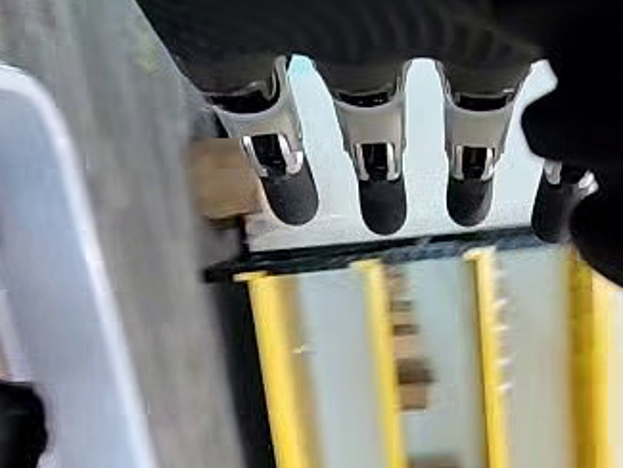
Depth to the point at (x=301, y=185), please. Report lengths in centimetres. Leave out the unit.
17.3
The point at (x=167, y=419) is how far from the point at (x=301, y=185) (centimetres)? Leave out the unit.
119.6
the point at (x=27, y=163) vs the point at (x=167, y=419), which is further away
point at (x=167, y=419)
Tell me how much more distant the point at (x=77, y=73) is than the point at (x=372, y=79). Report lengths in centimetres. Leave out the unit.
110.3
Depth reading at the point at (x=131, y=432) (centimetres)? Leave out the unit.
46.8
